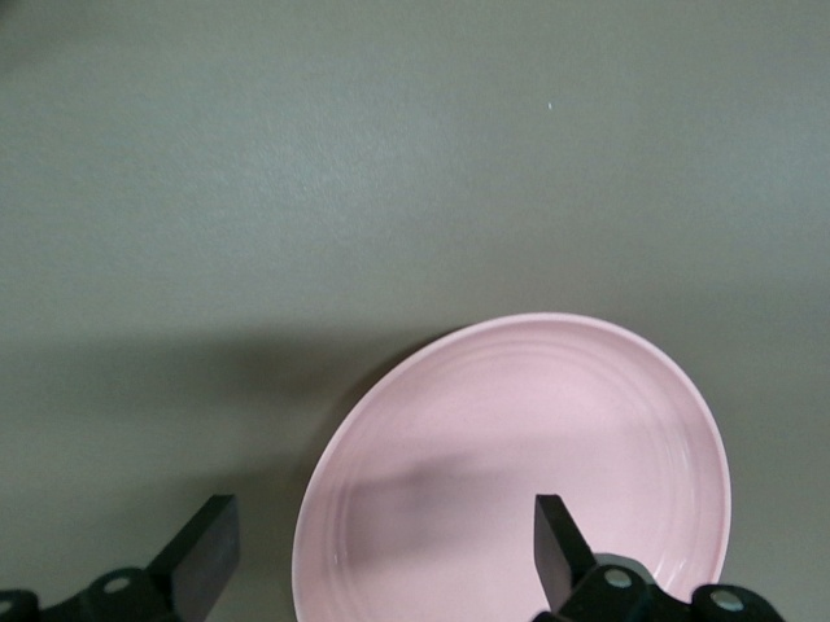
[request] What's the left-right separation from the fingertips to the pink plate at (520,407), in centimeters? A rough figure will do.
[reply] right: 6 centimeters
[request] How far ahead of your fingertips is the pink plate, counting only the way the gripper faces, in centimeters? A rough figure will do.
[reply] roughly 6 centimeters
